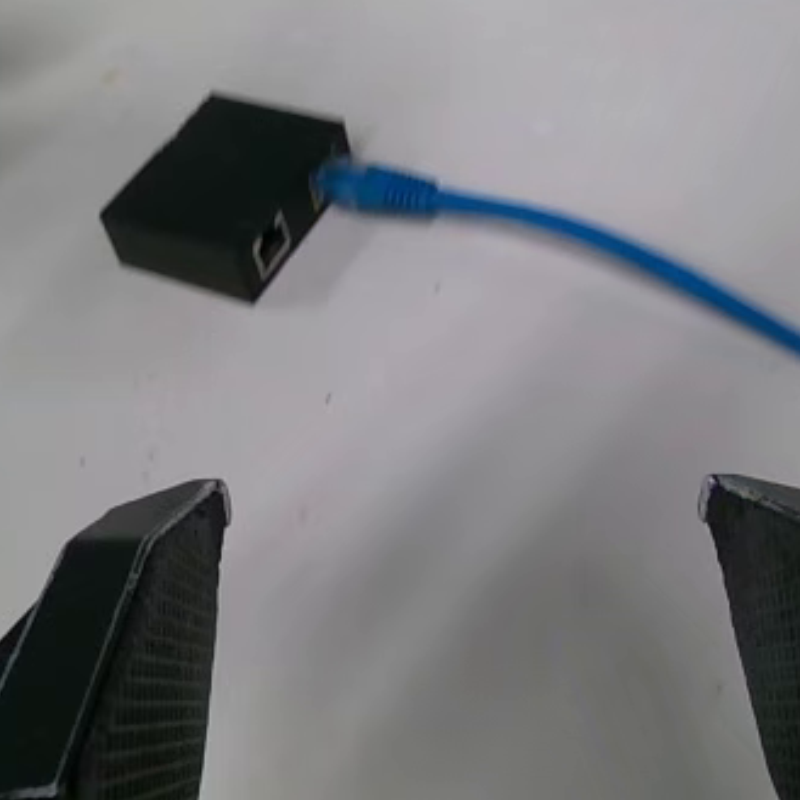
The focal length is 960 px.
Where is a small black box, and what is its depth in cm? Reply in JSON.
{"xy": [224, 203], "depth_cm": 23.3}
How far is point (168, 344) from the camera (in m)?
0.231
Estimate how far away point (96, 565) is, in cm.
7.4
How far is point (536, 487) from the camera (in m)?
0.189
